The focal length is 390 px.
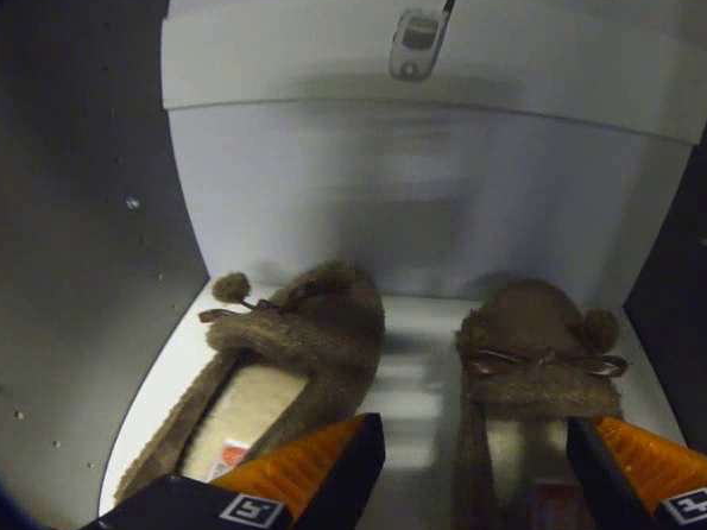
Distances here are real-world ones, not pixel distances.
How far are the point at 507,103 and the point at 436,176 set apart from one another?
6.4cm

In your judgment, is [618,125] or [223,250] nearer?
[618,125]

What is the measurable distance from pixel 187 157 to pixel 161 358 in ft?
0.511

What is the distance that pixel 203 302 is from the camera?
0.298 metres

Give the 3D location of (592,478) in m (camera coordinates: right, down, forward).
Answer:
(0.068, 0.080, 0.088)

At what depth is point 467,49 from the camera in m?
0.164

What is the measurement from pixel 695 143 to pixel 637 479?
220 mm

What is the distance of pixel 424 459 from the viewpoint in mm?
175

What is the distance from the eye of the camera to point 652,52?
132mm

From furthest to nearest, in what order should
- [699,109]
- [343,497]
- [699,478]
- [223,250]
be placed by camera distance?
[223,250], [699,109], [343,497], [699,478]

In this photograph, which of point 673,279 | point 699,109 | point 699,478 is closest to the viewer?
point 699,478

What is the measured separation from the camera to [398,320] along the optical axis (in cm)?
26.6

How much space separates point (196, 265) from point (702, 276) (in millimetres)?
357

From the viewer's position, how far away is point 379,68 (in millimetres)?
183

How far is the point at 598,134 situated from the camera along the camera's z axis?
0.175 metres

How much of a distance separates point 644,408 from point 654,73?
238 millimetres

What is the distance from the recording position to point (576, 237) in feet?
0.733

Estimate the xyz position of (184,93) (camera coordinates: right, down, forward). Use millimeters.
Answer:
(-120, -120, 214)

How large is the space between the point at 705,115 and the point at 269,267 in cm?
32.5

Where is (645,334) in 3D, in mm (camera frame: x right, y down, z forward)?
(203, 61, 216)

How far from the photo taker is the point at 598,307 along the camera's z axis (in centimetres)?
26.0

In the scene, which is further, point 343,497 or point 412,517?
point 412,517

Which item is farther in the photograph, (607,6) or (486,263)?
(486,263)
